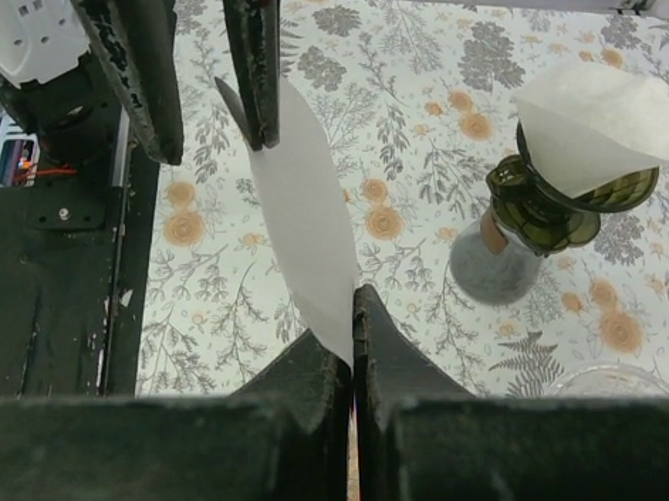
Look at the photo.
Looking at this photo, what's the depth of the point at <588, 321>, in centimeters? About 55.5 centimeters.
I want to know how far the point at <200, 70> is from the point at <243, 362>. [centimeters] About 35.2 centimeters.
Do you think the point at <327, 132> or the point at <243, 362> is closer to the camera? The point at <243, 362>.
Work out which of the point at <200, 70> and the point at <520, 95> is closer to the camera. The point at <520, 95>.
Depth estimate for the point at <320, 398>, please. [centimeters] About 7.8 centimeters.
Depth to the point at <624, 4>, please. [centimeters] About 83.9 centimeters.
